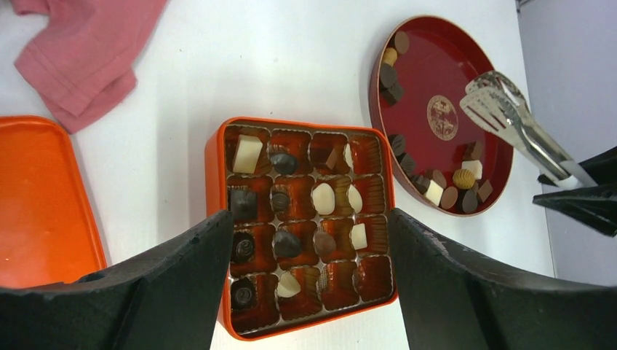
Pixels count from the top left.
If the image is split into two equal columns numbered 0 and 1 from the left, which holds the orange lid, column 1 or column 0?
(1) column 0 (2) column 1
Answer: 1
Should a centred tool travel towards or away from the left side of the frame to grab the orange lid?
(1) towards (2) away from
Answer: 1
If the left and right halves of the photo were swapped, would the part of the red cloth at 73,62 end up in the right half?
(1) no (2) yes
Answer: 2
